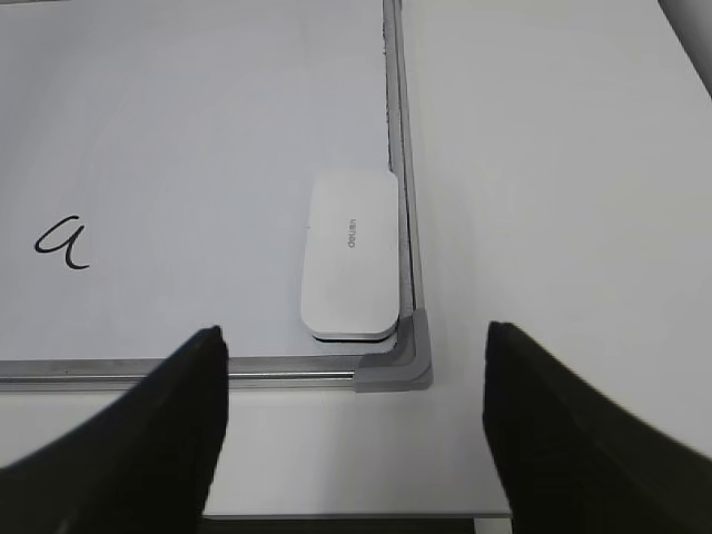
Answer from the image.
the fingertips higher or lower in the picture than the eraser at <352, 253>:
lower
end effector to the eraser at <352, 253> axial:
0.21 m
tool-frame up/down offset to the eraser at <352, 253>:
down 0.07 m
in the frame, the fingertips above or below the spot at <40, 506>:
above
